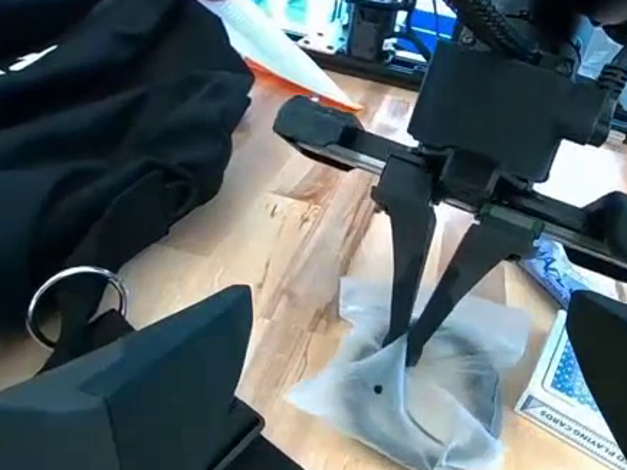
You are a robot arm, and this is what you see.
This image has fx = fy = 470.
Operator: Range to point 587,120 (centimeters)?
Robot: 13.7 centimeters
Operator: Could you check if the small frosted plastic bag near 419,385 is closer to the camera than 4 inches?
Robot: no
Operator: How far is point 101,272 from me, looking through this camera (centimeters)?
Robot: 21.2 centimeters
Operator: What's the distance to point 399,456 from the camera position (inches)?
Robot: 7.4 inches
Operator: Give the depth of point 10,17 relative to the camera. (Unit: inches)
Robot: 10.3 inches
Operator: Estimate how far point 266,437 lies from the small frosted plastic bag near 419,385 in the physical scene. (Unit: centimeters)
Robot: 7.4 centimeters
